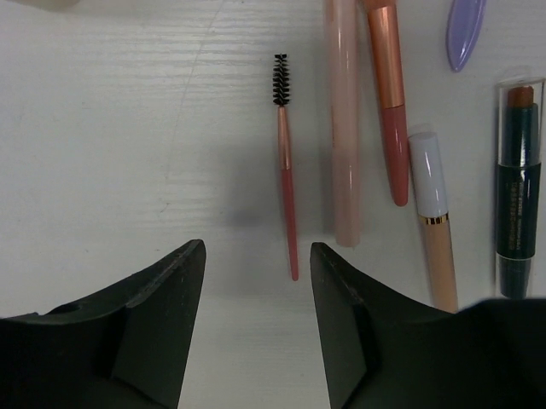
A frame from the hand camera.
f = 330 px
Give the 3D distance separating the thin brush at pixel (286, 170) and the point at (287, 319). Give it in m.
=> 0.093
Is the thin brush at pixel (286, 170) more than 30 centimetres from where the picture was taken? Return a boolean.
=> false
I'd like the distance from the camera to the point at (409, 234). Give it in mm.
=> 176
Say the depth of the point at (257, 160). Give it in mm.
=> 165
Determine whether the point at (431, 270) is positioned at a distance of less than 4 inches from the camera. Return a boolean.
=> false
